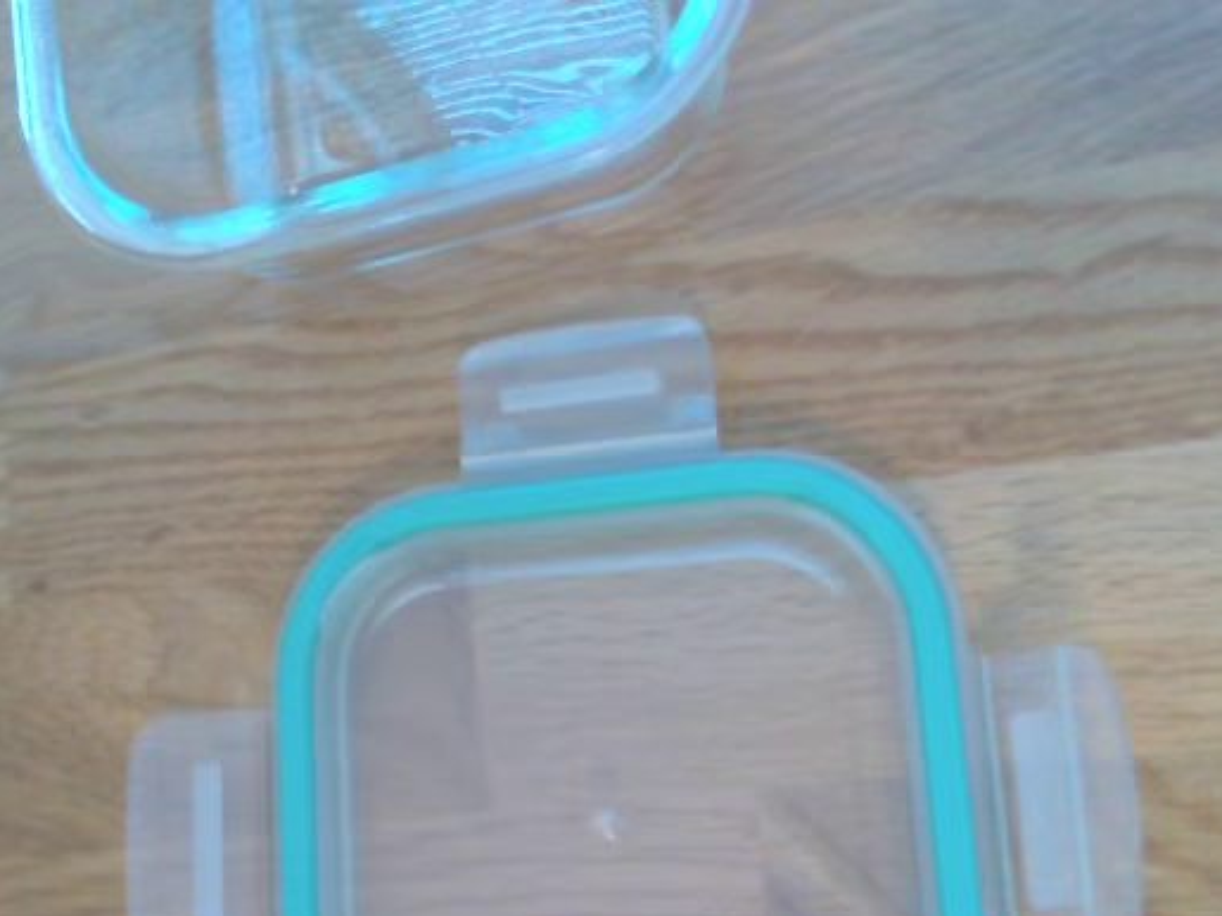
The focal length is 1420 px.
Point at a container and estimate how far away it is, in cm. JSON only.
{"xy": [271, 136], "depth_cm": 29.6}
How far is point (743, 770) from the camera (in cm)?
25.3
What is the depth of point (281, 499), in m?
0.286
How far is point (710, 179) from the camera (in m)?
0.271
